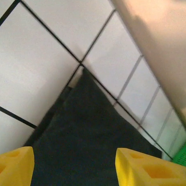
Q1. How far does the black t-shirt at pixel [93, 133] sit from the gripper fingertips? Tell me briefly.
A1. From the end effector fingertips to the black t-shirt at pixel [93, 133] it is 13.7 cm.

